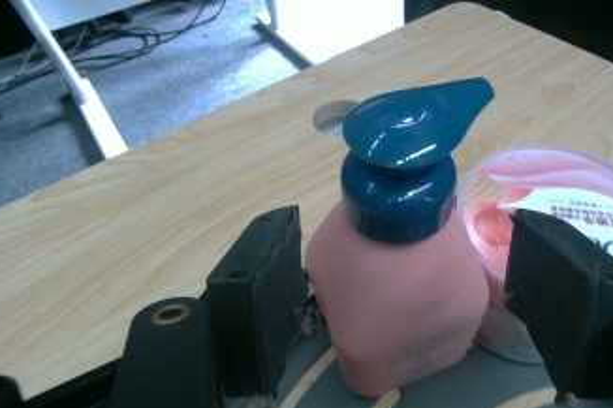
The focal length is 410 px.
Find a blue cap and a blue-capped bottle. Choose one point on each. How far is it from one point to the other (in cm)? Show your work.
Blue cap: at (405, 126), depth: about 12.1 cm
Blue-capped bottle: at (392, 260), depth: about 14.2 cm
Offset across the image: about 4.1 cm
Depth offset = 14.2 - 12.1 = 2.1 cm
Straight-line distance = sqrt(offset across the image^2 + depth offset^2) = sqrt(4.1^2 + 2.1^2) = 4.6 cm
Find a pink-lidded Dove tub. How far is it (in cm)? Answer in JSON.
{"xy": [550, 181], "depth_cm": 20.3}
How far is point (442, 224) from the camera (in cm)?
14.2
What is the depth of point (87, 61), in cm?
153.9
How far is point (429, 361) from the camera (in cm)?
18.2
